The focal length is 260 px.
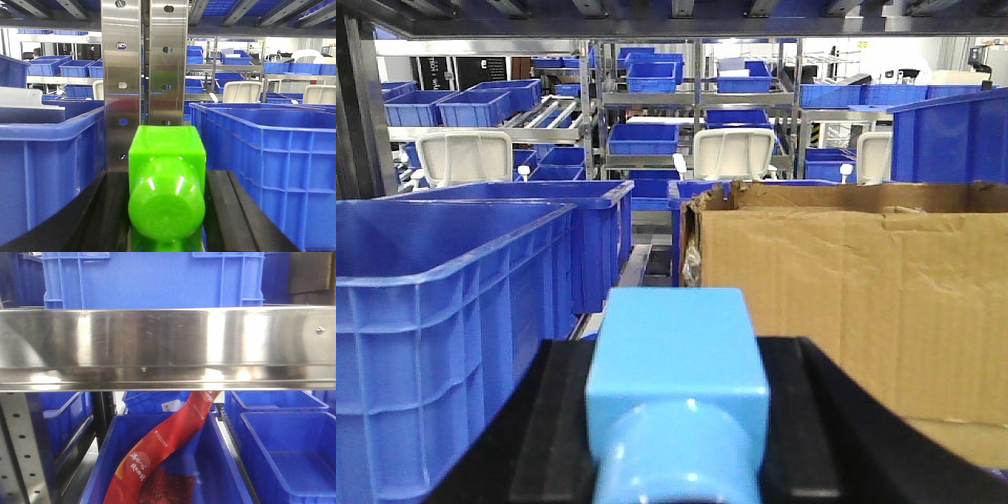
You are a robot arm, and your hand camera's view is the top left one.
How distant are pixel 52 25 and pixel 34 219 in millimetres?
855

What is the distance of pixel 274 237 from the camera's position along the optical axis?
7.3cm

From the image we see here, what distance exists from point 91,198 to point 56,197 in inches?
7.83

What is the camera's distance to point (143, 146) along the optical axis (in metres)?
0.101

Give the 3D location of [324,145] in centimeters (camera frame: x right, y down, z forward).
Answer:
(20.1, 3.9, 32.3)

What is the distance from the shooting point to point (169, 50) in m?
0.326

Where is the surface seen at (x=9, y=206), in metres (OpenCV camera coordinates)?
(-0.151, 0.091, 0.259)

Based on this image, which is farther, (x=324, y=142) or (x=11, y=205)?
(x=324, y=142)

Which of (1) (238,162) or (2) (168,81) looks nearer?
(2) (168,81)

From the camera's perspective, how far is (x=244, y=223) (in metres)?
0.080

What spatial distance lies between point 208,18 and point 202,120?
48.9 cm

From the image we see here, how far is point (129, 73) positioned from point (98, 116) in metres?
0.078

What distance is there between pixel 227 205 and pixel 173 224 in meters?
0.019

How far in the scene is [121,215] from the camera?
9.2 cm

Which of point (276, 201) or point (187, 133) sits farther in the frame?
point (276, 201)

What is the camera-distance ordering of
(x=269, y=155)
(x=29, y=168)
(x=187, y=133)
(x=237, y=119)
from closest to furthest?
1. (x=187, y=133)
2. (x=29, y=168)
3. (x=269, y=155)
4. (x=237, y=119)

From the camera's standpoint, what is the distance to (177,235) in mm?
90

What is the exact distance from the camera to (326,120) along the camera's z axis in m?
0.689

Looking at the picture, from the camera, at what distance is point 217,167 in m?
0.544

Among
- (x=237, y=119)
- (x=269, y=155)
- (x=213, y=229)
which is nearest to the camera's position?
(x=213, y=229)

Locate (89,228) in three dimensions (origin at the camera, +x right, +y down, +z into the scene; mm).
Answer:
(-22, 35, 80)

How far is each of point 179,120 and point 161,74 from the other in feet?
0.219

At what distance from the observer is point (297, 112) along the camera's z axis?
2.414ft
